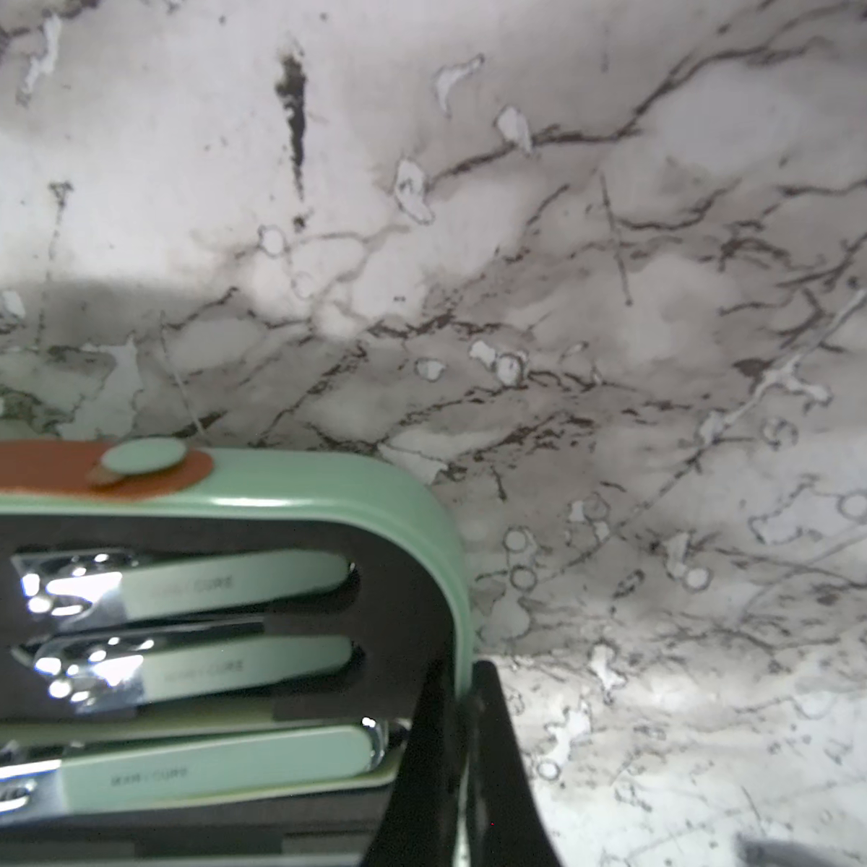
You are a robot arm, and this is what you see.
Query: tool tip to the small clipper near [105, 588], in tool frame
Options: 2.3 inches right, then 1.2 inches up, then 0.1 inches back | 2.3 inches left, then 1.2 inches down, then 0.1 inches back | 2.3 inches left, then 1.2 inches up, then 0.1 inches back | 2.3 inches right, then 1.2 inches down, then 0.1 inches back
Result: 2.3 inches left, then 1.2 inches up, then 0.1 inches back
